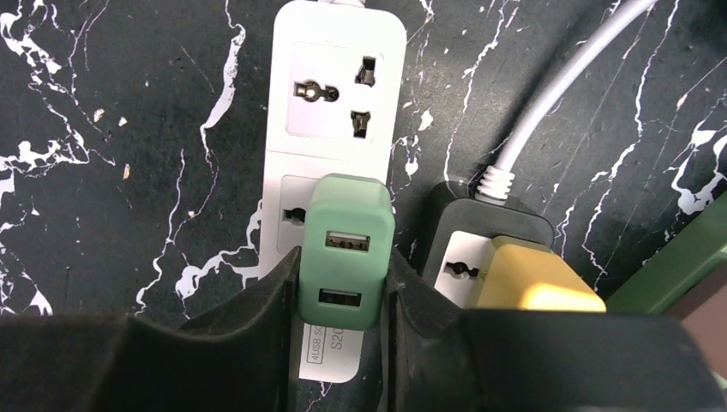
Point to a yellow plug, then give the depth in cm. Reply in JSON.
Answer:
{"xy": [535, 287], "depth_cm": 11.0}

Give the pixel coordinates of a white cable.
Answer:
[558, 95]

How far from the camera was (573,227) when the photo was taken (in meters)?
0.180

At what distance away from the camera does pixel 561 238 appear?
18.2 centimetres

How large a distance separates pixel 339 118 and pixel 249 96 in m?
0.056

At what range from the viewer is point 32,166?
18.4 centimetres

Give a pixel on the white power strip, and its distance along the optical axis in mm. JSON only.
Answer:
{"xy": [334, 95], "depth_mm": 141}

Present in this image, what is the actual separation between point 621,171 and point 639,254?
0.146 ft

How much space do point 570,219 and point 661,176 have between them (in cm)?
4.5

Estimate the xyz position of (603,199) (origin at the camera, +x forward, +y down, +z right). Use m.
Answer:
(0.176, -0.005, 0.114)

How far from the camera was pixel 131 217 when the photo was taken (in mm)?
189

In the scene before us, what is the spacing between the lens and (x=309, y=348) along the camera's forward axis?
166 millimetres

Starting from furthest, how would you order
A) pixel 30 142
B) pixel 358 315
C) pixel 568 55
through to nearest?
pixel 30 142
pixel 568 55
pixel 358 315

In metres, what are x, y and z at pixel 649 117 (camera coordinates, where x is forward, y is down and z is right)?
(0.165, -0.042, 0.128)

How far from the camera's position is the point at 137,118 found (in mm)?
175

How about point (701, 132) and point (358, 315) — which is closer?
point (358, 315)

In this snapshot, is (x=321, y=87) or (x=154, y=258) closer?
(x=321, y=87)

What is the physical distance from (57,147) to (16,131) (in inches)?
0.80

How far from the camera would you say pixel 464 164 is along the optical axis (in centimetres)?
17.5

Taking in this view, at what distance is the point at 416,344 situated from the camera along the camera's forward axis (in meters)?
0.068

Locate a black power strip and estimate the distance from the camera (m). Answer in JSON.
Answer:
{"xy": [493, 225], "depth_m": 0.150}
